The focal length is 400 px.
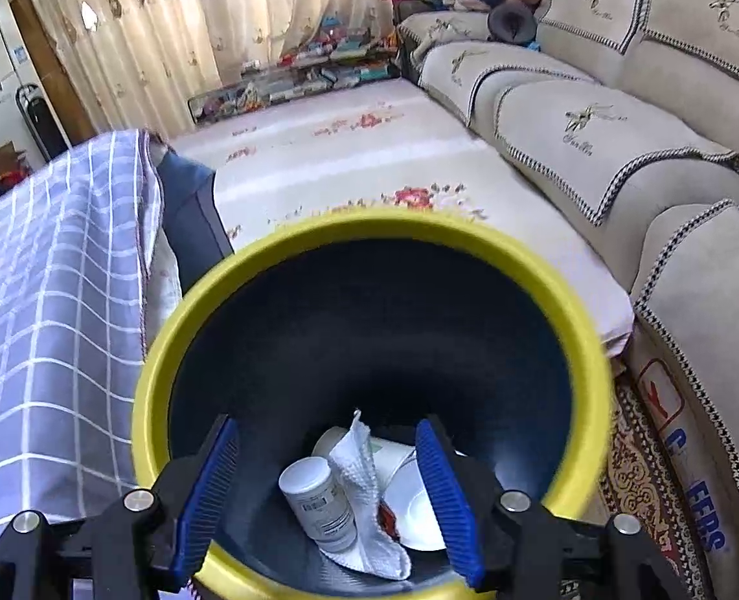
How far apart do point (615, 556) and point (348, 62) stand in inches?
97.49

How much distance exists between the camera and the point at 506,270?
0.218 m

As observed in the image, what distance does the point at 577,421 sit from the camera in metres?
0.150

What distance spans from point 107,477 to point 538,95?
48.53 inches

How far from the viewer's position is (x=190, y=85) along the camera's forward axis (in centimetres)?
216.2

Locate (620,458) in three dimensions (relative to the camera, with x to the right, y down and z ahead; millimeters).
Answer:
(577, 338, 715)

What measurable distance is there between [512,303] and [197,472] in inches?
7.48

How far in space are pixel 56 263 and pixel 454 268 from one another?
258 millimetres

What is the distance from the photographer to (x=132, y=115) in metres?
2.134

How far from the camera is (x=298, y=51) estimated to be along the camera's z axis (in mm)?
2135

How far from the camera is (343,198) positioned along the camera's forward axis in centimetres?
118.4

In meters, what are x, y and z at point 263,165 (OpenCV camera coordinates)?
(-0.405, -0.534, 1.466)

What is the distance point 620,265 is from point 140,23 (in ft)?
9.152

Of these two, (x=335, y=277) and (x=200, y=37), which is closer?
(x=335, y=277)

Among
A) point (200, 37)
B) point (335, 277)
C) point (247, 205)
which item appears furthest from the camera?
point (200, 37)

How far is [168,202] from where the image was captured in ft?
1.334

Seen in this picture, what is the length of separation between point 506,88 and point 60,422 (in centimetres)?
135.0

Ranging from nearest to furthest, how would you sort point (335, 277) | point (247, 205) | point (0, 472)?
point (0, 472) < point (335, 277) < point (247, 205)

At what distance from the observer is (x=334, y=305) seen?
275mm

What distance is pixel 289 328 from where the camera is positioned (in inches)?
10.72

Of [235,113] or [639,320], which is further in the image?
[235,113]

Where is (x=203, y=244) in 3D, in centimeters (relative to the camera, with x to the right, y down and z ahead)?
(-20.8, -7.2, 47.1)

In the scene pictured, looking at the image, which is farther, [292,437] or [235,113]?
[235,113]
